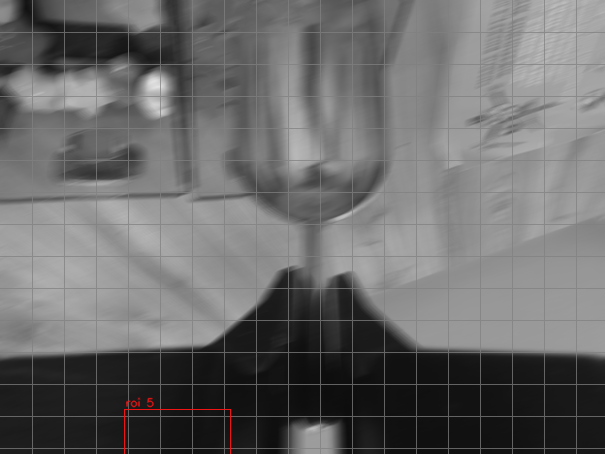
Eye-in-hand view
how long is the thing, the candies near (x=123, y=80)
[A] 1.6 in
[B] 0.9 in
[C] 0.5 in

B

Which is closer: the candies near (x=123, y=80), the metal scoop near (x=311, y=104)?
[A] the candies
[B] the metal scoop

B

